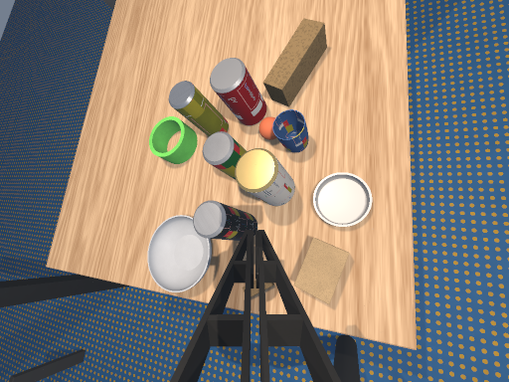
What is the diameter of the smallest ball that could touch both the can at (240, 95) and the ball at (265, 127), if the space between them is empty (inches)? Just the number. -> 0.7
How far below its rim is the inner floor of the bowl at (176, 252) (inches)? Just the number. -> 1.4
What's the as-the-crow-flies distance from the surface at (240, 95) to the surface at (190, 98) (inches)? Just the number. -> 3.3
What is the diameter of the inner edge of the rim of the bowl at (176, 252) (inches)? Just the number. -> 5.3
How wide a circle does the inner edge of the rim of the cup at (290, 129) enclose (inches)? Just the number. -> 2.0
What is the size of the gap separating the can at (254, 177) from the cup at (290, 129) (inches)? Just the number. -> 1.4
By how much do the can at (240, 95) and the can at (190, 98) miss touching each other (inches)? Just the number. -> 1.0
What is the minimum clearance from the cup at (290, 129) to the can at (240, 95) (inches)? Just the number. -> 2.5
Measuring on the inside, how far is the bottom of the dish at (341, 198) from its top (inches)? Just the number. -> 0.6
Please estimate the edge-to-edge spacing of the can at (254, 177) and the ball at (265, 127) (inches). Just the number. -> 2.4
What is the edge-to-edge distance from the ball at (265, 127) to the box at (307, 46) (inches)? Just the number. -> 1.6
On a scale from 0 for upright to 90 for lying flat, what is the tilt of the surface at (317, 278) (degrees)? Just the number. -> 90
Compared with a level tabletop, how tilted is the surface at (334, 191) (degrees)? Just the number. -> 0
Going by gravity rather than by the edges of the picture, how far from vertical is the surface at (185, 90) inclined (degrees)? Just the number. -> 89
